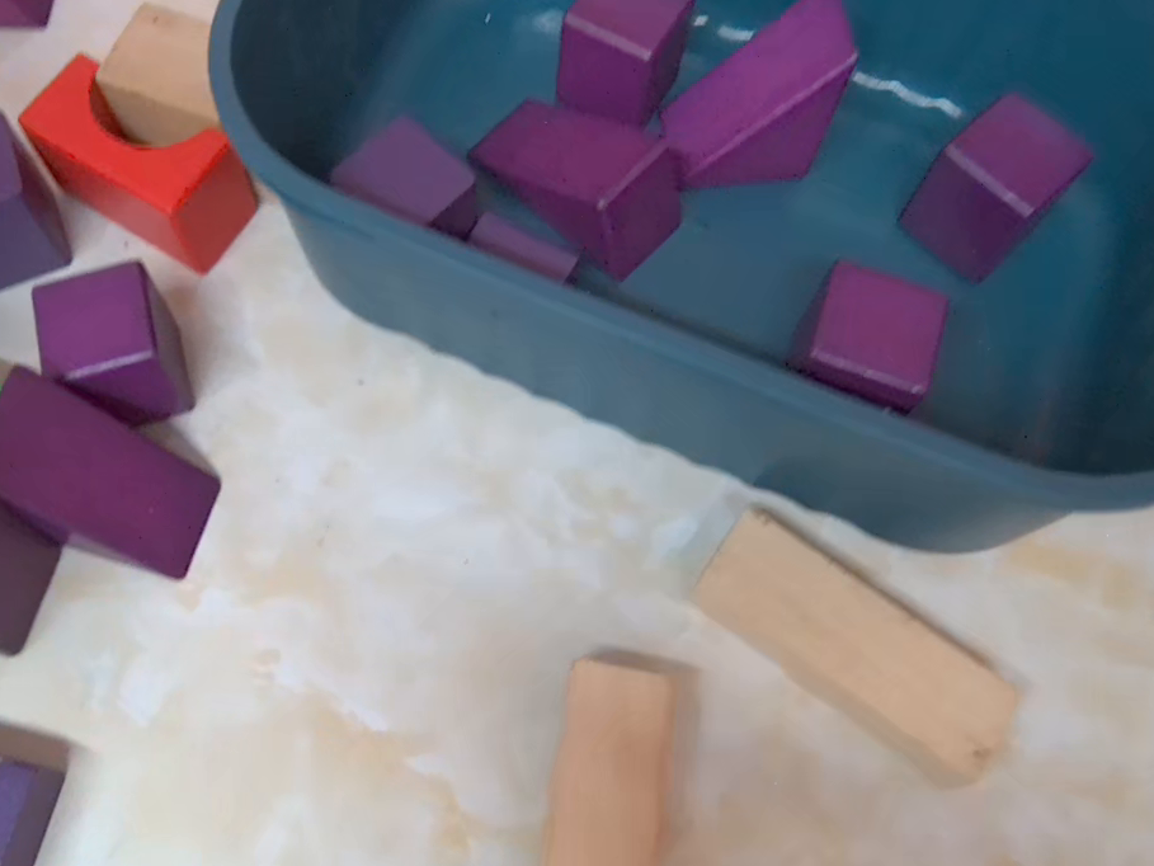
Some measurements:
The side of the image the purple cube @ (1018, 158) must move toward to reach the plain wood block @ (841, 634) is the left.
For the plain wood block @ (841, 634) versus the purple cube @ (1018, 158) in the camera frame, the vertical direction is down.
